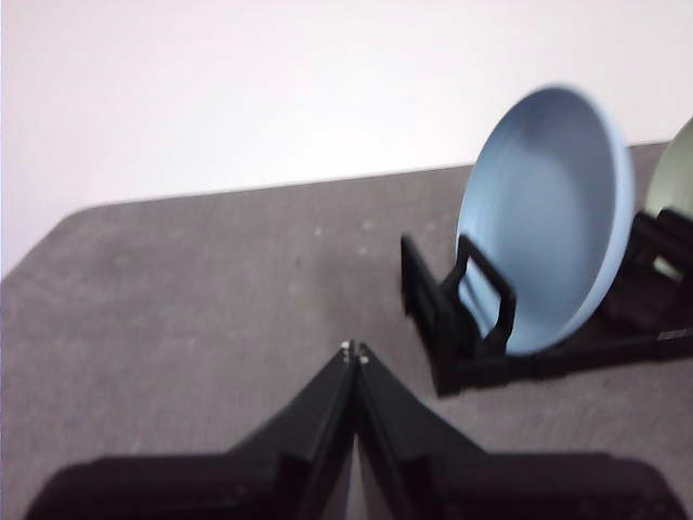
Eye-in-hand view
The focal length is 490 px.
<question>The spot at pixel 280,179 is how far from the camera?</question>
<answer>The distance from the camera to the spot at pixel 280,179 is 0.79 meters.</answer>
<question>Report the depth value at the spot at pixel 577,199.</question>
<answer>The range from the camera to the spot at pixel 577,199 is 0.34 meters.</answer>
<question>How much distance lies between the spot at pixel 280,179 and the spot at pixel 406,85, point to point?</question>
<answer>In the real scene, the spot at pixel 280,179 and the spot at pixel 406,85 are separated by 0.24 meters, point to point.</answer>
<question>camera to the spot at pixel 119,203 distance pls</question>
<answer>The image puts the spot at pixel 119,203 at a depth of 0.77 meters.</answer>
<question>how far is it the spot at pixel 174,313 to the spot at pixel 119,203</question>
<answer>The actual distance between the spot at pixel 174,313 and the spot at pixel 119,203 is close to 0.37 meters.</answer>
